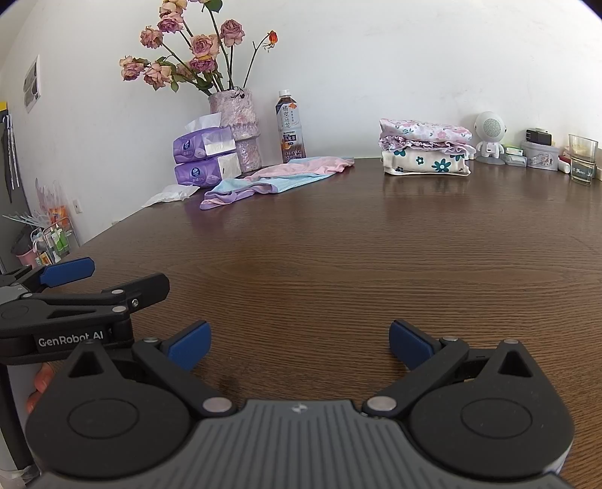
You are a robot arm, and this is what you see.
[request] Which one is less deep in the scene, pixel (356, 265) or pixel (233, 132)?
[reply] It looks like pixel (356, 265) is nearer.
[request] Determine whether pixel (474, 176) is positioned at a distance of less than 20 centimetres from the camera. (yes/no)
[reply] No
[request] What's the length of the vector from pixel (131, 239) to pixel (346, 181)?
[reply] Just about 39 centimetres.
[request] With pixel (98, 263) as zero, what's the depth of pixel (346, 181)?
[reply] Roughly 16 centimetres farther from the camera.
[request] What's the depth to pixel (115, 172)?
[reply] 107 centimetres.
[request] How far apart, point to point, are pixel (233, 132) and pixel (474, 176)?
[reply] Approximately 58 centimetres.
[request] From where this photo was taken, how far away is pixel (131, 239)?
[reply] The camera is 41 centimetres from pixel (131, 239).
